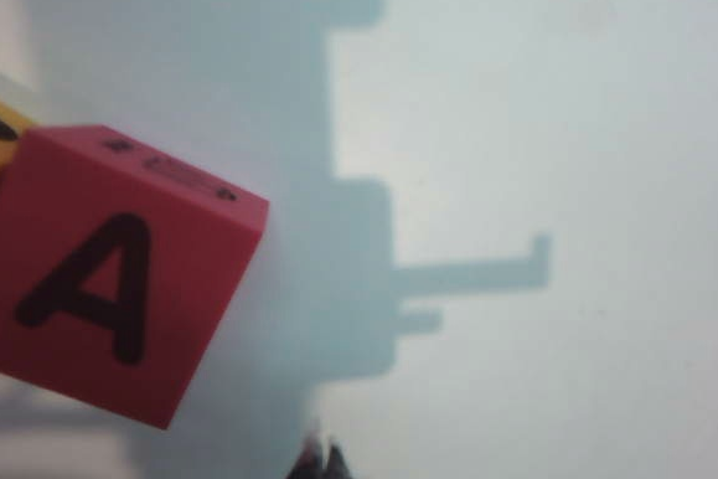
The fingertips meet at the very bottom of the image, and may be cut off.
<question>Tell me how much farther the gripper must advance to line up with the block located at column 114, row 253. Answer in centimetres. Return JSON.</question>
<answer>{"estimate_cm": 3.4}</answer>
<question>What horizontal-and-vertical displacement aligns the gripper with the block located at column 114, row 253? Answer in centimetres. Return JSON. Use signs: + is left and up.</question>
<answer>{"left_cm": 4.5, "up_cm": 1.9}</answer>
